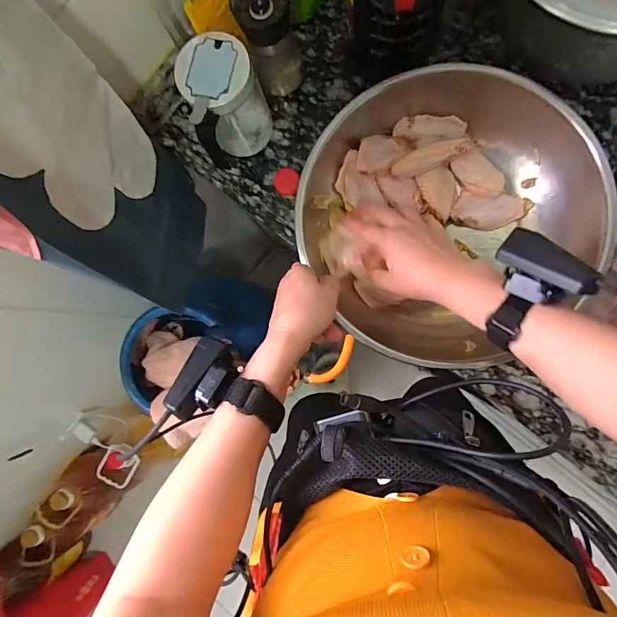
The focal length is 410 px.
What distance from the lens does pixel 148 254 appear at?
1.711 feet

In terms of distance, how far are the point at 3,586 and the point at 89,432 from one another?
487 millimetres

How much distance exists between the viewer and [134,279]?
1.646 feet

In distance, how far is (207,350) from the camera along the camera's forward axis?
0.35 meters

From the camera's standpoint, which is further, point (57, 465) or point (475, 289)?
point (57, 465)

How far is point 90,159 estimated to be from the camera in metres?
0.41

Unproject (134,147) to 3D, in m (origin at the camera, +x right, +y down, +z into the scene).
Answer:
(-0.199, -0.184, 0.470)

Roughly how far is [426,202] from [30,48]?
400 millimetres

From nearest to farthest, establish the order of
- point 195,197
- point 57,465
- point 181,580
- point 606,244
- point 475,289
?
point 181,580 < point 475,289 < point 606,244 < point 195,197 < point 57,465

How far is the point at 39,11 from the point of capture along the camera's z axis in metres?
0.33

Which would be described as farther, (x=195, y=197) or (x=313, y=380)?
(x=313, y=380)

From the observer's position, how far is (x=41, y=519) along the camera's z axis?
105.1 centimetres

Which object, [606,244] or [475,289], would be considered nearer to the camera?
[475,289]

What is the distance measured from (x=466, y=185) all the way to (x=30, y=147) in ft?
1.46

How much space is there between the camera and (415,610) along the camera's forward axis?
0.631 ft

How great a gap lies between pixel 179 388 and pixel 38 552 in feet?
3.65

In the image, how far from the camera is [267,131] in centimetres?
52.6

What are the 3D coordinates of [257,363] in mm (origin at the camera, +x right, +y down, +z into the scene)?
(-43, 46, 342)

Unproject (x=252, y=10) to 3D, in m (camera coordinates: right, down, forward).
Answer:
(-0.057, -0.303, 0.419)

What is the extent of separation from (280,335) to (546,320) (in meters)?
0.21

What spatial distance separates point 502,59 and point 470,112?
85 mm

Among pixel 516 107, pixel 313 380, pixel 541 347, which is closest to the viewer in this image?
pixel 541 347

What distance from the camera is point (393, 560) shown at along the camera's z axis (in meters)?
0.26
